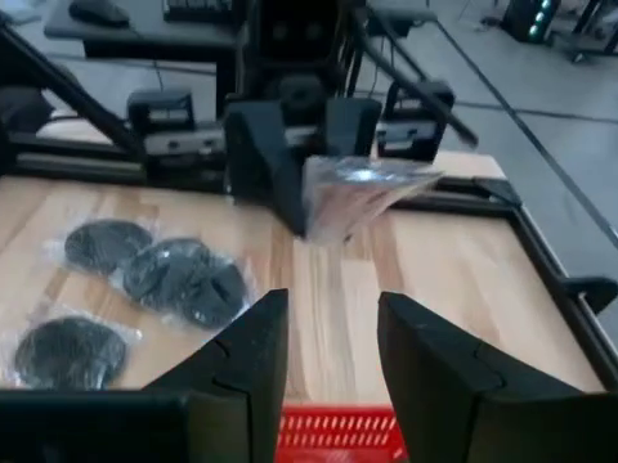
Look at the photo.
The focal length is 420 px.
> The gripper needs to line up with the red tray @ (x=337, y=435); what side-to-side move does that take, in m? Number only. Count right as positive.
0.025
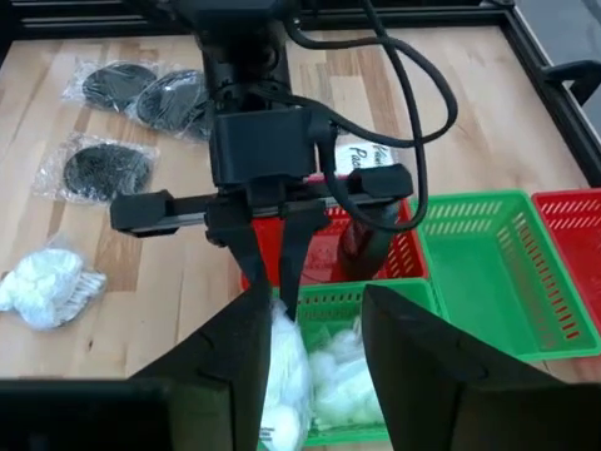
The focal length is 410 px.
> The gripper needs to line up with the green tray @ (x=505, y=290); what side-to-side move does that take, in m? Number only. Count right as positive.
0.204
